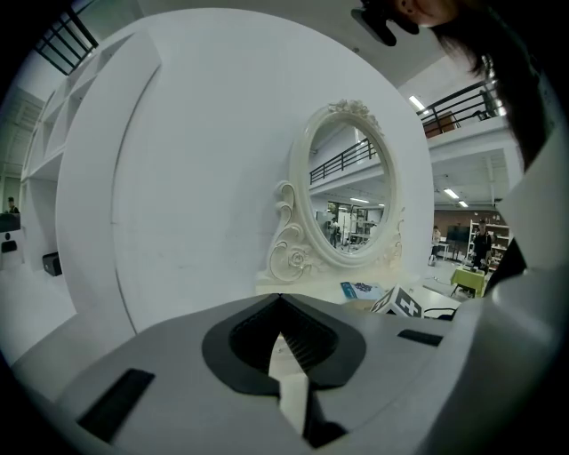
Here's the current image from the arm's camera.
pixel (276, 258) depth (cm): 40
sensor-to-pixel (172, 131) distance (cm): 35
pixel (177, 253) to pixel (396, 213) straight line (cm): 91
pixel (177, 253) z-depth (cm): 39
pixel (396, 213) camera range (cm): 50
